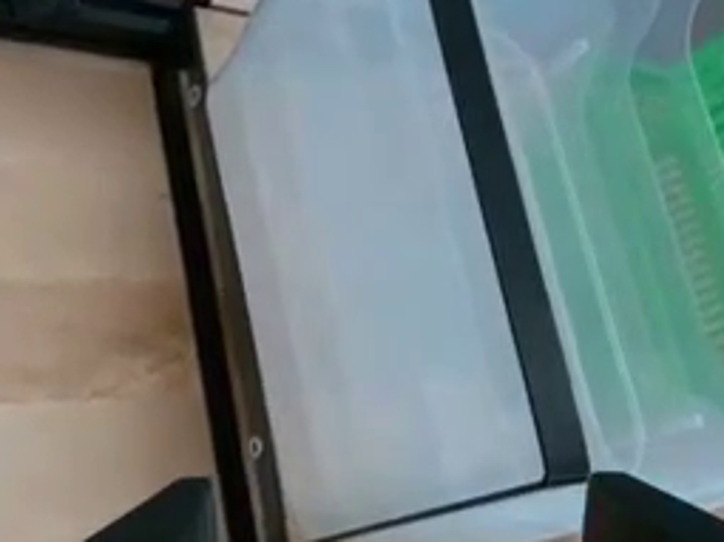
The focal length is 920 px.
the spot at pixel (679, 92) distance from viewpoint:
34.2 centimetres
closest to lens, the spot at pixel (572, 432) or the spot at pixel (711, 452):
the spot at pixel (572, 432)
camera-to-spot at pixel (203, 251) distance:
35.5 centimetres
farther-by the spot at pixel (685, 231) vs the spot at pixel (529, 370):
15.2 centimetres
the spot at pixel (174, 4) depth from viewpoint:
36.2 centimetres
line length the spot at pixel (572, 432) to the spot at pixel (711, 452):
15.3 centimetres
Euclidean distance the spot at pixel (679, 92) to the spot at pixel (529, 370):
19.9 centimetres
